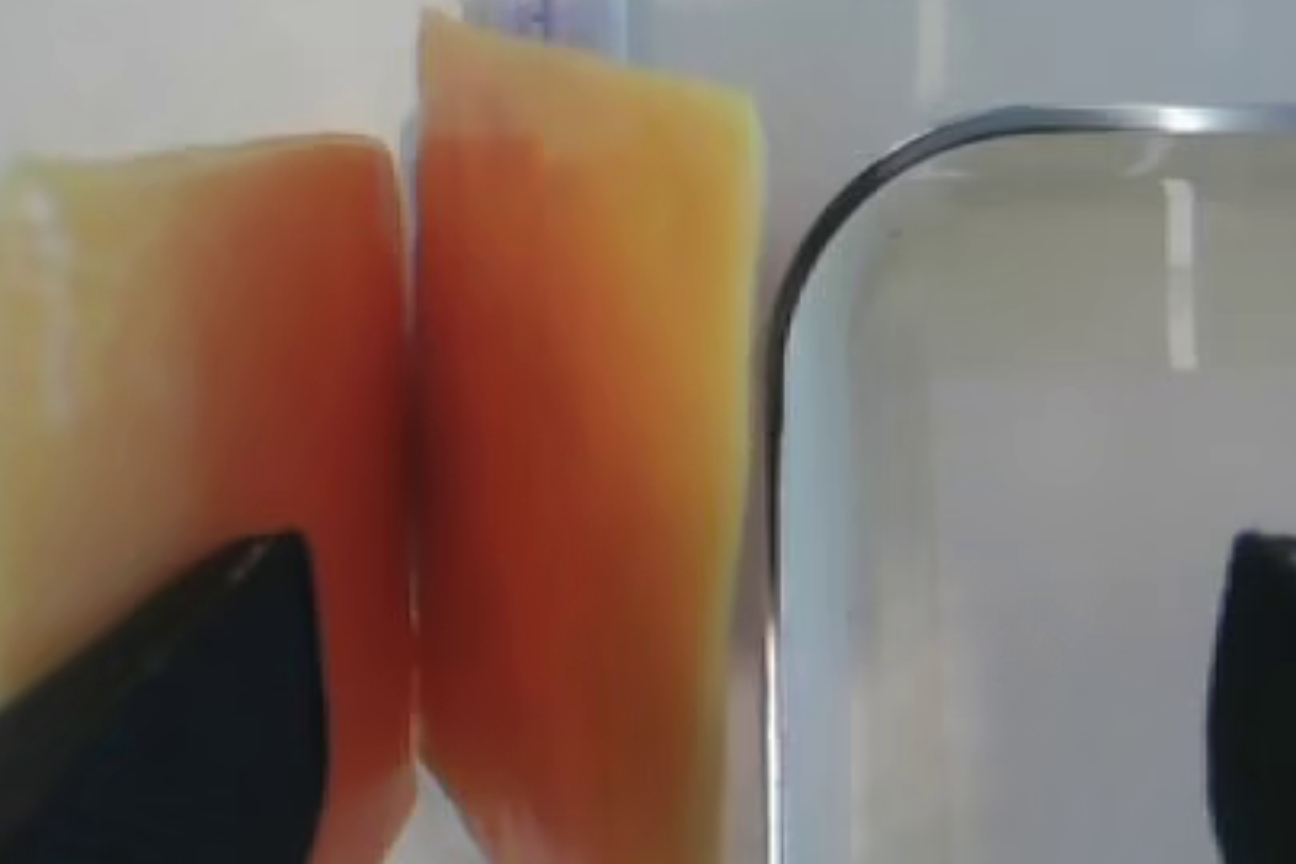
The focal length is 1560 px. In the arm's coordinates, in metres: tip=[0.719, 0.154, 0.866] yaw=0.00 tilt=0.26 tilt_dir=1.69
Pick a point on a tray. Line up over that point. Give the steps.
Tray: at (830, 222)
Going straight down, the gripper lands at: (766, 596)
Error right in the image: about 0.007 m
Error up in the image: about 0.021 m
Image right, in the arm's axes = (cos(yaw), sin(yaw)) = (cos(0.00), sin(0.00)) = (1.000, 0.000)
Image up, in the arm's axes = (-sin(yaw), cos(yaw)) = (0.000, 1.000)
Move = error right * image right + error up * image up = 0.007 * (1.000, 0.000) + 0.021 * (0.000, 1.000) = (0.007, 0.021) m
New position = tip + move = (0.719, 0.154) + (0.007, 0.021) = (0.726, 0.175) m
Distance to move = sqrt(0.007^2 + 0.021^2) = 0.022 m
Lined up before moving (within 0.02 m)? 0.022 >= 0.02, so no
